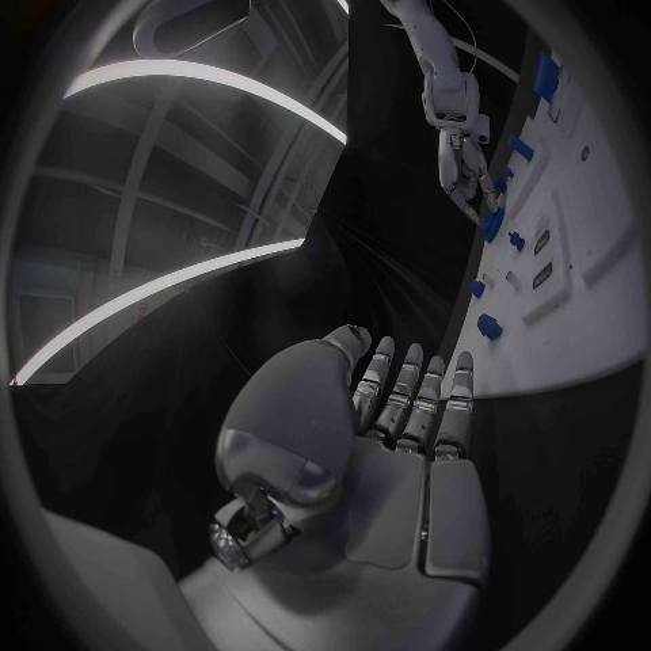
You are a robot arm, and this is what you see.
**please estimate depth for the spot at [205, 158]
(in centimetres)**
Around 140.5 cm.

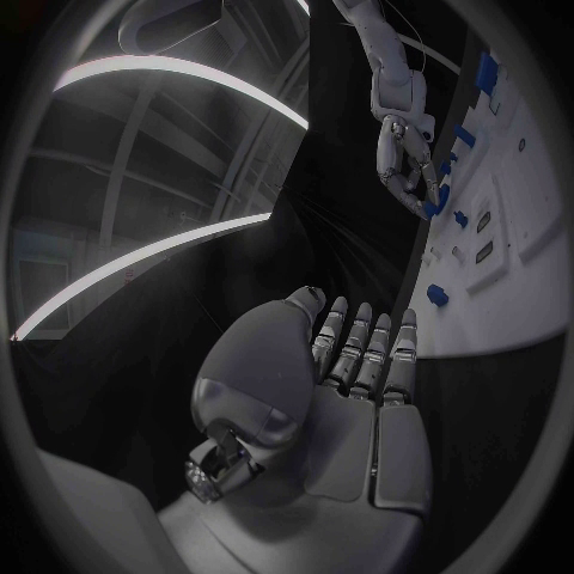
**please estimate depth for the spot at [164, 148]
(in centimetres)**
Around 129.0 cm.

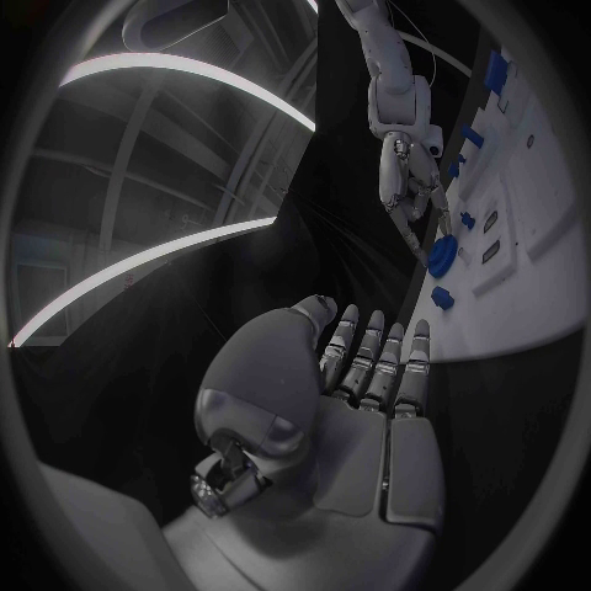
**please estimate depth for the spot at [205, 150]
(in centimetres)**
Around 166.8 cm.

